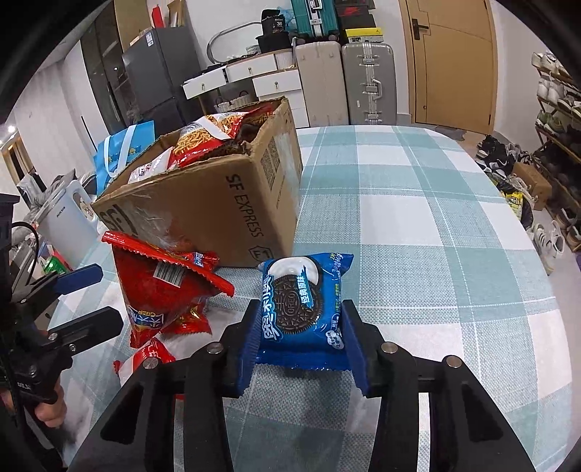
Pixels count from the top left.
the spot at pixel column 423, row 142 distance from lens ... 32.4 cm
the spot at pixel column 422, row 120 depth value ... 172.5 cm
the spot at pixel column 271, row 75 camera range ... 127.6 cm
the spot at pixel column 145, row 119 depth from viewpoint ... 162.5 cm
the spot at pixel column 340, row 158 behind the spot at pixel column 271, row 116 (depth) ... 15.7 cm
